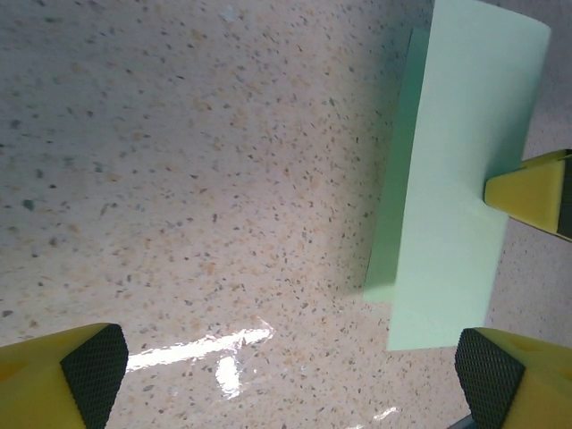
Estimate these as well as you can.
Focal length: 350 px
Prompt: Find the depth of the paper at 456,178. Use mm. A rough figure will do. Number only.
Response: 193

Prompt: Depth reading at the surface at 88,368? Use mm. A rough figure will do. Number only.
Response: 77

Prompt: At what distance from the camera does the surface at 557,349 appear? Use mm. A rough figure will do. Number only.
Response: 73

Prompt: At what distance from the camera does the surface at 178,283 appear? Use mm. A rough figure will do. Number only.
Response: 160

